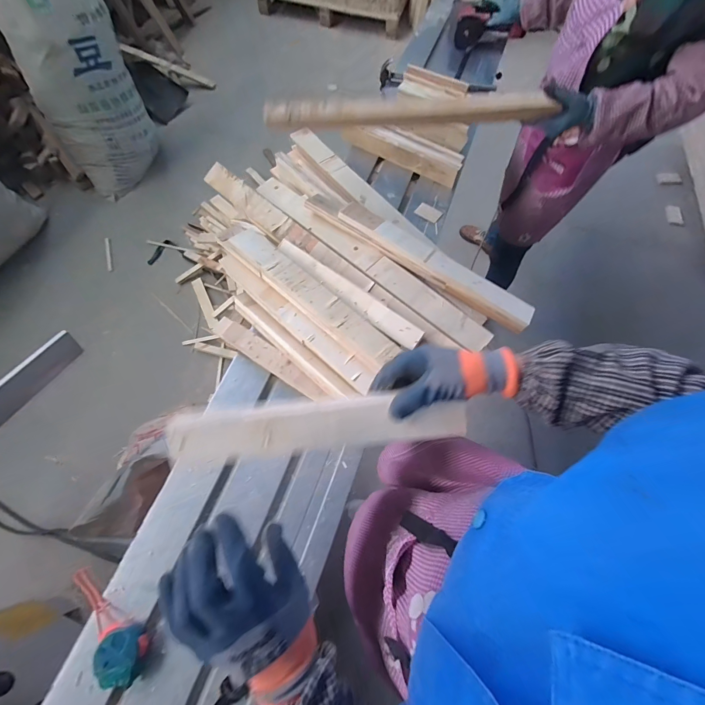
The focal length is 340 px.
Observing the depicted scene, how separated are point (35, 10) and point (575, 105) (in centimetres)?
211.8

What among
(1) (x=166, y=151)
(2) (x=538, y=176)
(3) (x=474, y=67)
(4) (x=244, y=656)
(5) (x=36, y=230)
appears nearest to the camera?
(4) (x=244, y=656)

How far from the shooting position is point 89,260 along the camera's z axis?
5.672ft

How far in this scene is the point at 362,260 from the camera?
665 mm

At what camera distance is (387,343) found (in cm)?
57.0

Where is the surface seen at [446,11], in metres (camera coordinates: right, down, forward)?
(0.325, -1.185, 1.166)

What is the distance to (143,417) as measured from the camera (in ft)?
5.312

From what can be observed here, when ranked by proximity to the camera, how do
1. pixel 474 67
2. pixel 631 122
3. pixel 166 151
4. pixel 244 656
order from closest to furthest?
pixel 244 656, pixel 631 122, pixel 474 67, pixel 166 151

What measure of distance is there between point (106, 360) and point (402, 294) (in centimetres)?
152.9

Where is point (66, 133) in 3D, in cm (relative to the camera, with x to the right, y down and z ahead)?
(-143.3, -110.0, 168.4)

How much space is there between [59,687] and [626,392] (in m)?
0.815

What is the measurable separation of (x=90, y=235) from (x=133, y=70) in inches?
43.81

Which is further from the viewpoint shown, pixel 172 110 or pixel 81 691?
pixel 172 110

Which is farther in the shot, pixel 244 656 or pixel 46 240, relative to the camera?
pixel 46 240

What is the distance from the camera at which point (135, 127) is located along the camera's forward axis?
177.4cm

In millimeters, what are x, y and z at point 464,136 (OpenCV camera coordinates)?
(296, -569, 884)

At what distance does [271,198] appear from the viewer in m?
0.729

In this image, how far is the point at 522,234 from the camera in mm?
1159

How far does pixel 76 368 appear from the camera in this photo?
1453mm

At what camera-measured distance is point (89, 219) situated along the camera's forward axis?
1852mm

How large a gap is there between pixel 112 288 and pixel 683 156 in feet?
9.794

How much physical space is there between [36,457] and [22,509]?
201mm

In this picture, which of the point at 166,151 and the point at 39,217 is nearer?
the point at 39,217
